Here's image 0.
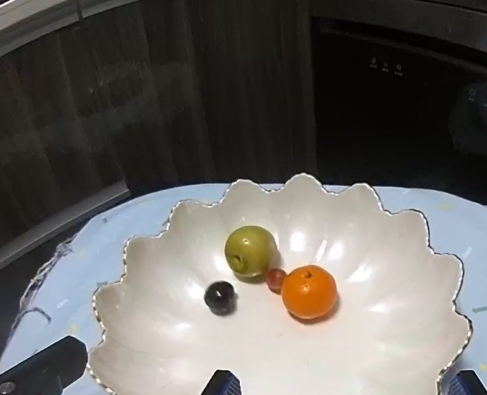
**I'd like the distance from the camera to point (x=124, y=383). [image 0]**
9.5 inches.

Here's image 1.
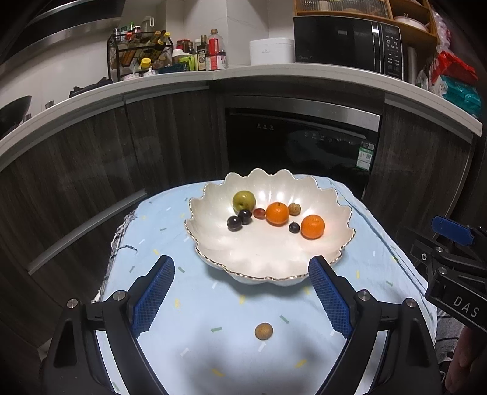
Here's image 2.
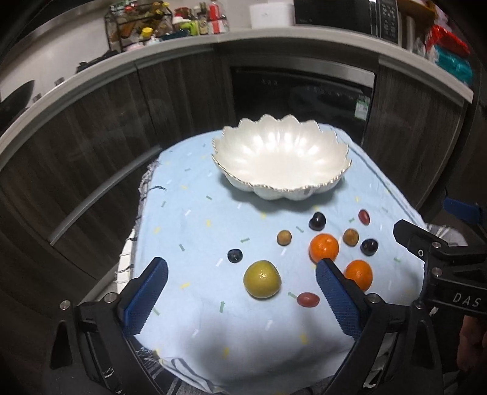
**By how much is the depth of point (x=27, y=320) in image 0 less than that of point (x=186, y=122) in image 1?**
10.6 inches.

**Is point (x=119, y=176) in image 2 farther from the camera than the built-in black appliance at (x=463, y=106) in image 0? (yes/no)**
Yes.

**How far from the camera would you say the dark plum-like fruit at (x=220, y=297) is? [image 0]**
12.6 inches.

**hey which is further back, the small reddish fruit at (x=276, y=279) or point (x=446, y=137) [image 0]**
Point (x=446, y=137).

